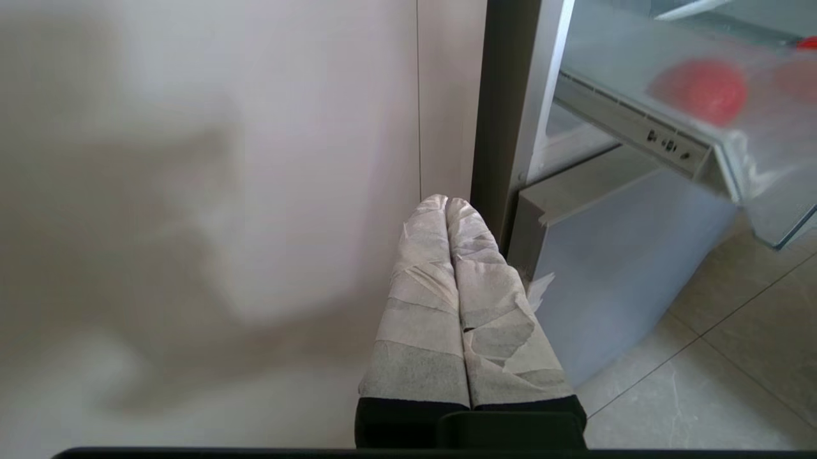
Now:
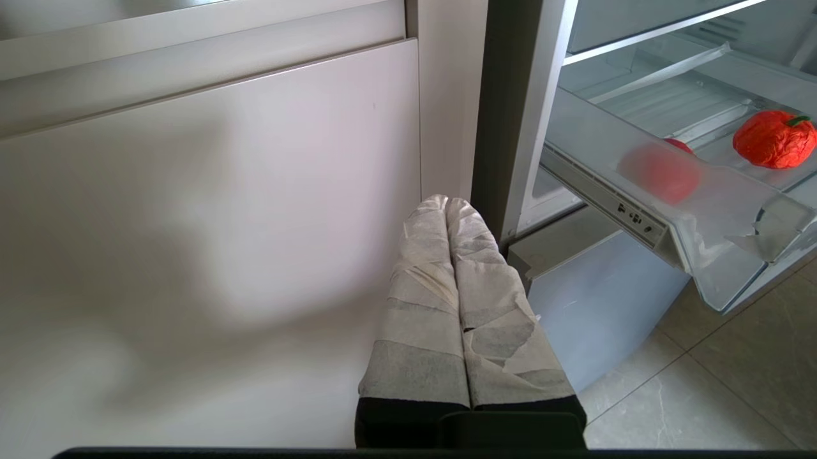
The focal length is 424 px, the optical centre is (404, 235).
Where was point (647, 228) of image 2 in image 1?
[684, 155]
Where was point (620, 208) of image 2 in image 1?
[650, 136]
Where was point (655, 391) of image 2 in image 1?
[668, 377]
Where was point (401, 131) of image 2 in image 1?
[394, 23]
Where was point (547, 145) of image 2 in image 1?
[563, 73]
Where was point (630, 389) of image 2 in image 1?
[642, 375]
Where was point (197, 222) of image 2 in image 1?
[139, 117]
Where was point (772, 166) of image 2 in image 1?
out of view
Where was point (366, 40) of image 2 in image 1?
out of view
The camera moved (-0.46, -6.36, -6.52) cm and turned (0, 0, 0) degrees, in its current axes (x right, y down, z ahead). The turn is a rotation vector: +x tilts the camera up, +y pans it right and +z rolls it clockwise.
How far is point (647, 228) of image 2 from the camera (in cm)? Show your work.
In image 1: (684, 155)
Lens distortion: small
Without the rotation = (684, 155) rotated by (0, 0, 0) degrees = (684, 155)
Disparity in y = 155 - 228 = -73 px
Pixels from centre = 155 - 235 = -80 px
Depth = (focal length · move down - pixels from centre · move ahead) / disparity = (424 · (-6.36) - (-80) · (-6.52)) / (-73) = (-2696.64 - 521.6) / (-73) = -3218.24 / (-73) = 44.1 cm
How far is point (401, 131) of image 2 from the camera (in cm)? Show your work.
In image 1: (394, 23)
Lens distortion: small
Without the rotation = (394, 23) rotated by (0, 0, 0) degrees = (394, 23)
Disparity in y = 23 - 131 = -108 px
Pixels from centre = 23 - 235 = -212 px
Depth = (focal length · move down - pixels from centre · move ahead) / disparity = (424 · (-6.36) - (-212) · (-6.52)) / (-108) = (-2696.64 - 1382.24) / (-108) = -4078.88 / (-108) = 37.8 cm
